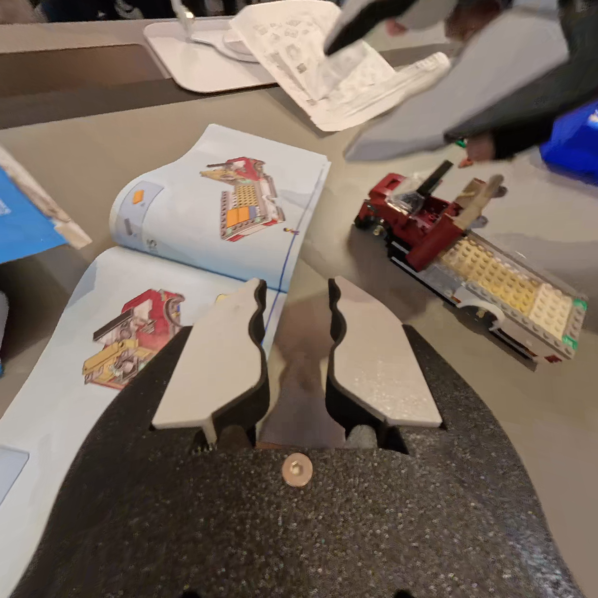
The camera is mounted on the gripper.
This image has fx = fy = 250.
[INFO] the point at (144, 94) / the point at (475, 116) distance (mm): 326
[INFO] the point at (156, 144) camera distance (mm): 241
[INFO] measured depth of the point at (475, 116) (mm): 105
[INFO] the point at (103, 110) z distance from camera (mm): 251
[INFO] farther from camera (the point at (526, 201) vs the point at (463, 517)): point at (526, 201)
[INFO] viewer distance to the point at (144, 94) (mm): 271
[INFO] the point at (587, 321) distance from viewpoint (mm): 219
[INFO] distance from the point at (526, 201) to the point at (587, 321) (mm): 143
